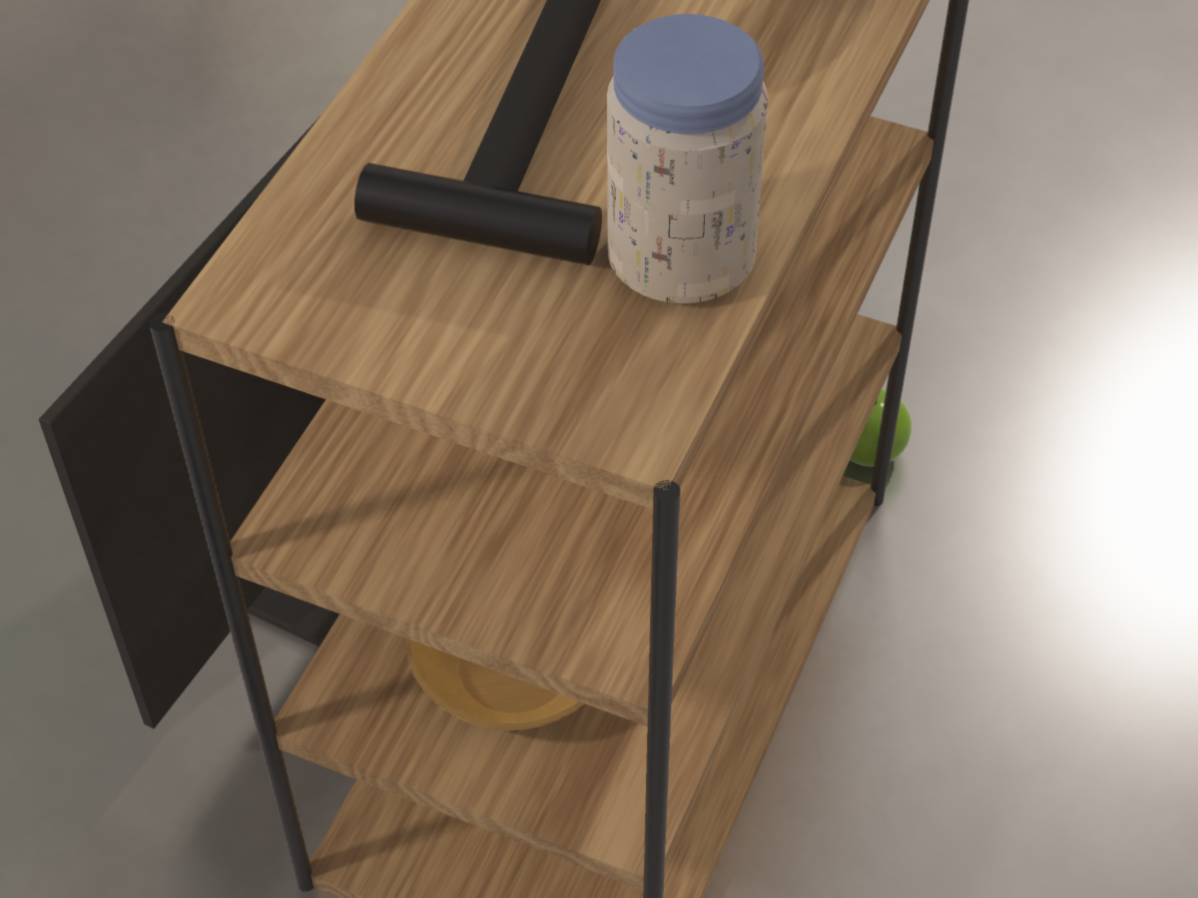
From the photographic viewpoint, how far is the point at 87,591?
146.4 cm

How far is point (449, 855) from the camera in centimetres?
131.1

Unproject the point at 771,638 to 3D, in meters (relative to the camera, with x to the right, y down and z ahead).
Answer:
(0.121, 0.133, 1.416)

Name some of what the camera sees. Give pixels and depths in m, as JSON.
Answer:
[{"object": "hammer", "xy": [500, 163], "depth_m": 0.923}]

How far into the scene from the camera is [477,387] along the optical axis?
0.87 metres

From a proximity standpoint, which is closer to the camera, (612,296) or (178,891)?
(612,296)

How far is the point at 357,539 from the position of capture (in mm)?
1037

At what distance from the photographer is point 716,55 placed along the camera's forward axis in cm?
82.9

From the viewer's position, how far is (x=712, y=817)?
132.7 centimetres

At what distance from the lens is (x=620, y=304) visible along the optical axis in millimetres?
901

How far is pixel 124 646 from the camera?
122.9cm

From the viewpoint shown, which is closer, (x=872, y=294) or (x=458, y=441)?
(x=458, y=441)

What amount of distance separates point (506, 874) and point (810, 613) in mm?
292

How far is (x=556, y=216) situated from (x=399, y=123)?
0.12 metres

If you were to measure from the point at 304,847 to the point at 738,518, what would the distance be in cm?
40.8

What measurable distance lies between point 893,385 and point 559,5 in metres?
0.50

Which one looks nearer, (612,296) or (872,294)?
(612,296)

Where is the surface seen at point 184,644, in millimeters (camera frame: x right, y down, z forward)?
(-267, 126, 1297)
